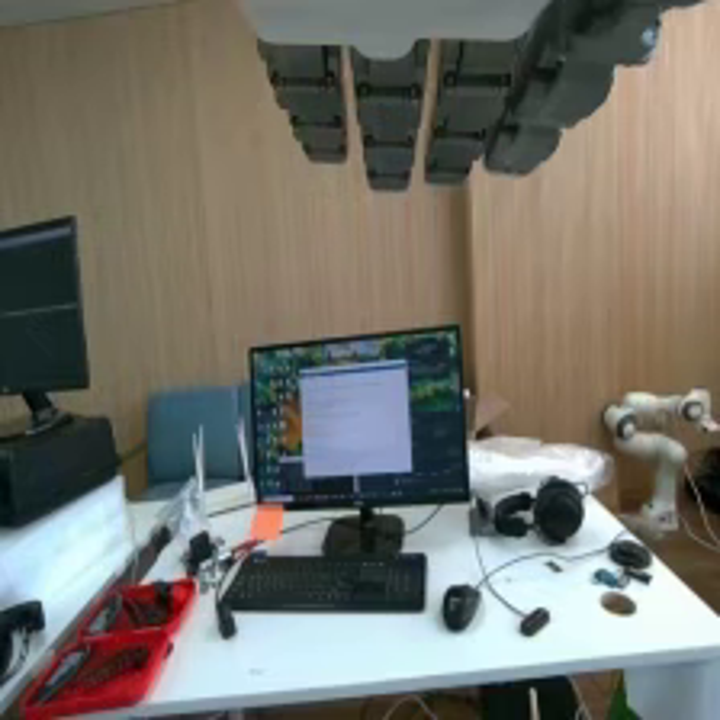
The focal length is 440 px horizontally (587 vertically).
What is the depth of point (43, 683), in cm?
76.5
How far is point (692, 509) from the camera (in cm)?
269.0
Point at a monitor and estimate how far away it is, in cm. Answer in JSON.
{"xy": [364, 422], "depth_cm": 108.8}
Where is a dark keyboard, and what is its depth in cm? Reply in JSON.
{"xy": [358, 583], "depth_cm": 94.8}
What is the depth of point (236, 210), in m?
2.70
